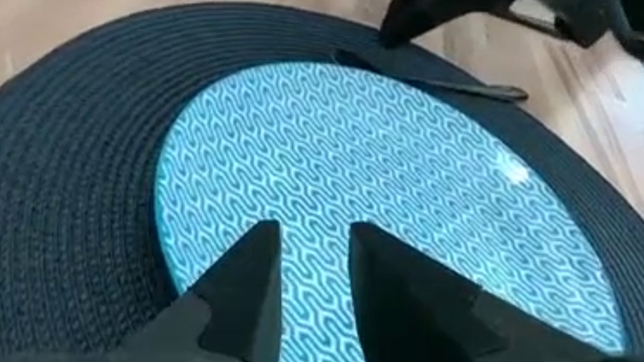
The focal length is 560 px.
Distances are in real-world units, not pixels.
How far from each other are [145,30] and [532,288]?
0.792 feet

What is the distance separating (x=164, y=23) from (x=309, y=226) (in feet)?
0.534

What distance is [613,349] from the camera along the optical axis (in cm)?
25.9

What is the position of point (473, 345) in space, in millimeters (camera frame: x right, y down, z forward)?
(17, 18, 65)

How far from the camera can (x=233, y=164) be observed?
24.1cm

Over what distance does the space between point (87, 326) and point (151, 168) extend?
80mm

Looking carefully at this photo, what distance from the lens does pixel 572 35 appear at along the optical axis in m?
0.329

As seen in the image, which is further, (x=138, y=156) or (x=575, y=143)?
(x=575, y=143)

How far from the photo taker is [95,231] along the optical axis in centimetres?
21.3

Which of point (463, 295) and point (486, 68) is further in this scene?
point (486, 68)

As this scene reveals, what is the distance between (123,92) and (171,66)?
37 mm

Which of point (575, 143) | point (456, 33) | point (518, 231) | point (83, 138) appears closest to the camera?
point (83, 138)

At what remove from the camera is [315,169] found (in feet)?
0.862

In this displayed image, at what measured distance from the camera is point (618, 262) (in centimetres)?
32.9

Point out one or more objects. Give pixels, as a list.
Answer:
- plate [406,226]

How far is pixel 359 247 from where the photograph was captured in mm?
103

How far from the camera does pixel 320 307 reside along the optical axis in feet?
0.709

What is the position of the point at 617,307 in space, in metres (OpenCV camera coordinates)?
(0.138, 0.060, 0.279)
